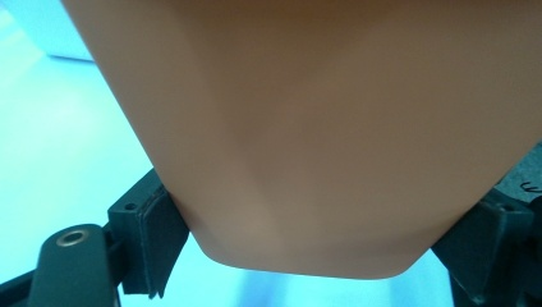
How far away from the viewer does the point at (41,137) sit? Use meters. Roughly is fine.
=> 0.22 meters
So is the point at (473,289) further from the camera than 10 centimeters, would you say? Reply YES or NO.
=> NO
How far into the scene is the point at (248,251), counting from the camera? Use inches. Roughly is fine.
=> 3 inches
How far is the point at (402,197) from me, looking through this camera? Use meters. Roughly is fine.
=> 0.06 meters
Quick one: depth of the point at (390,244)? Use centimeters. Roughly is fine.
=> 8 centimeters
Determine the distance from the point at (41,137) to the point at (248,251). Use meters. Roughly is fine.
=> 0.23 meters
